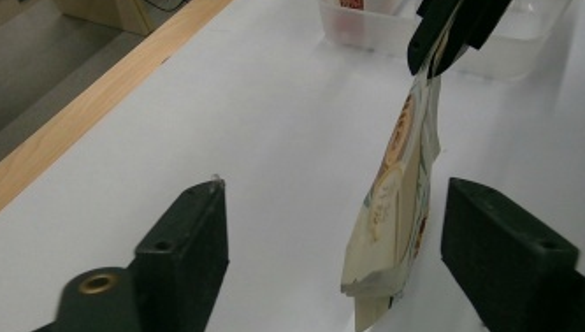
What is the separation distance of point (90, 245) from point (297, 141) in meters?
0.196

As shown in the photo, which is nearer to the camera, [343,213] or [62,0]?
[343,213]

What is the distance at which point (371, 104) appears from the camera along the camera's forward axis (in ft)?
1.200

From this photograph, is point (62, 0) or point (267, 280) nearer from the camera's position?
point (267, 280)

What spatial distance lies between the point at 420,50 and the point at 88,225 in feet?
0.976

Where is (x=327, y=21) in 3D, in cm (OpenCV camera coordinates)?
(3.8, -15.5, 41.7)

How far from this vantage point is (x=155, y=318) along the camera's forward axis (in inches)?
2.74

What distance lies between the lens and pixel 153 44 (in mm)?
517

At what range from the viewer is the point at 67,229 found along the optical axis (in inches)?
12.75

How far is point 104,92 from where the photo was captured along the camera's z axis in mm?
467

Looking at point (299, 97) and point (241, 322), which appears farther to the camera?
point (299, 97)

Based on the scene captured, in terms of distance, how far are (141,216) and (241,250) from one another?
0.097 meters

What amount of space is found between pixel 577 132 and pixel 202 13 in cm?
47.2

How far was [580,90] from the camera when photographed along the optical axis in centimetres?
34.2

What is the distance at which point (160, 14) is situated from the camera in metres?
1.674

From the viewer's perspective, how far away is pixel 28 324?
0.276 metres

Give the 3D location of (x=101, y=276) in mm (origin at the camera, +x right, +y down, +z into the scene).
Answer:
(-34, 20, 67)

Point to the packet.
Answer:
(394,204)
